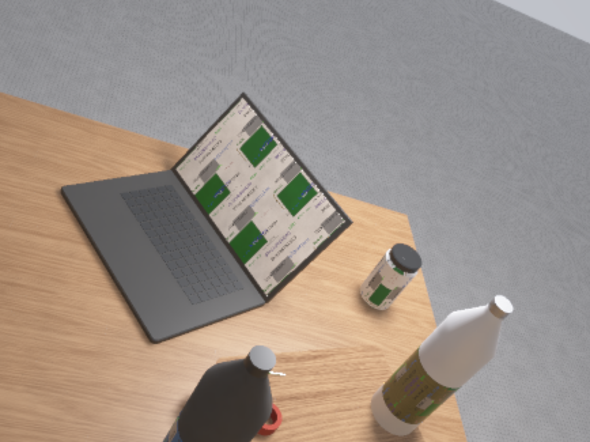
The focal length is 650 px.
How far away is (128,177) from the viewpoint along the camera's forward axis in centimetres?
122.4

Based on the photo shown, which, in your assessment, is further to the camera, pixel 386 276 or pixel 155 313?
pixel 386 276

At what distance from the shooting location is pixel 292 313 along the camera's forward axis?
1.175 meters

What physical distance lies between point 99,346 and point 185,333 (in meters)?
0.138

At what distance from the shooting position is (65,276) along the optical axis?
102.6cm

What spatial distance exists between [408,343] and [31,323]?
2.224ft

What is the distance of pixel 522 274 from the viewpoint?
2.722 m

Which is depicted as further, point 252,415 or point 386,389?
point 386,389

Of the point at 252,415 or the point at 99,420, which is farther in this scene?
the point at 99,420

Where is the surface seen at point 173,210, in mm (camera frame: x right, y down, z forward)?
(-226, -20, 1212)

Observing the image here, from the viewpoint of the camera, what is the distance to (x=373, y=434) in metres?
1.061

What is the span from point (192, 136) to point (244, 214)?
1294 millimetres

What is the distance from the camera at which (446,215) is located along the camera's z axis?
109.78 inches

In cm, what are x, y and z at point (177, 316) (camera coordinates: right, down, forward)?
(-18.9, 15.3, 104.8)

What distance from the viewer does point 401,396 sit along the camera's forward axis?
1.033m

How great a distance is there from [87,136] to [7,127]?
0.144 meters

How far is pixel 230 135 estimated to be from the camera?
48.81 inches
